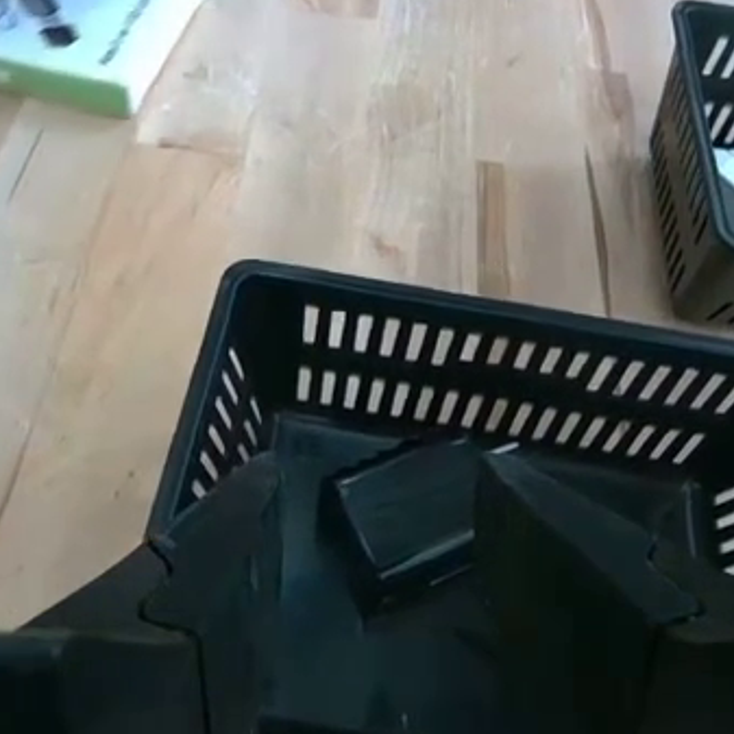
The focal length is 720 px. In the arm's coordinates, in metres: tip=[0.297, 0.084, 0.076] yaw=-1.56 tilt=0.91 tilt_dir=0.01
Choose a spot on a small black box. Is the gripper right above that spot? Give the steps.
Small black box: at (408, 521)
Going straight down, the gripper lands at: (366, 621)
Gap right in the image ≈ 0.008 m
Gap up in the image ≈ 0.018 m
Image right, in the arm's axes = (cos(yaw), sin(yaw)) = (cos(-1.56), sin(-1.56)) = (0.011, -1.000)
Image up, in the arm's axes = (-sin(yaw), cos(yaw)) = (1.000, 0.011)
Move = gap right × image right + gap up × image up = 0.008 × (0.011, -1.000) + 0.018 × (1.000, 0.011) = (0.018, -0.008) m
New position = tip + move = (0.297, 0.084) + (0.018, -0.008) = (0.315, 0.076) m
Distance to move = √(0.018² + (-0.008)²) = 0.01970 m
Lined up (within 0.02 m)? 0.01970 < 0.02, so yes
